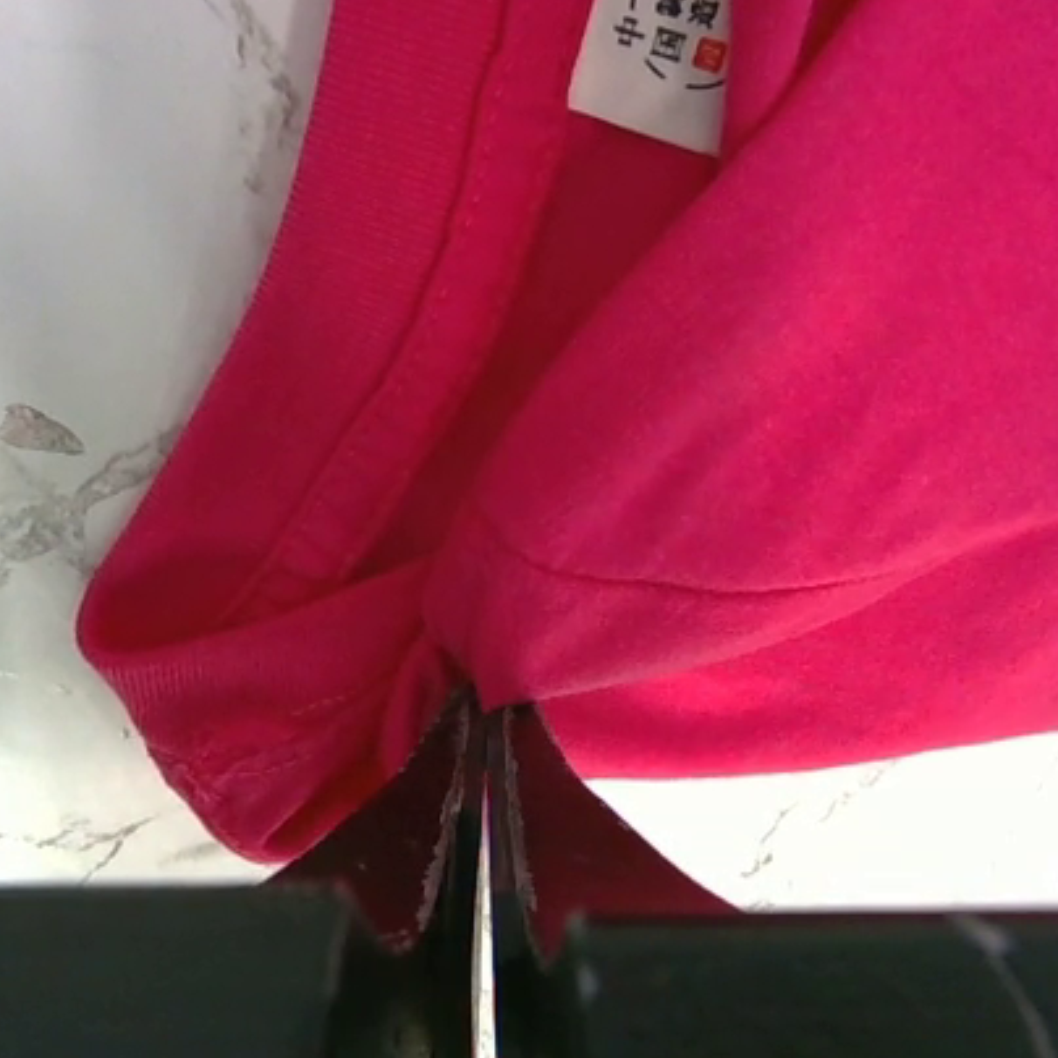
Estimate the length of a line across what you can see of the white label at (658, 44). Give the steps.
Actual span ≈ 1.6 cm
Edge pixels: (584, 34), (730, 54)
Span in pixels = √((730 − 584)² + (54 − 34)²) = 147 px
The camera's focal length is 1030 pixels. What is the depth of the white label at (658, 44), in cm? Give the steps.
Depth = focal length × actual span ÷ span in pixels = 1030 × 1.6 ÷ 147 = 11.2 cm
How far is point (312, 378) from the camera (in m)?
0.12
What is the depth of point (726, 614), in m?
0.14
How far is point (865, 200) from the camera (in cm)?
11.8
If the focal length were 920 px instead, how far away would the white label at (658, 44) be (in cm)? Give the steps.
Depth = focal length × actual span ÷ span in pixels = 920 × 1.6 ÷ 147 = 10.0 cm
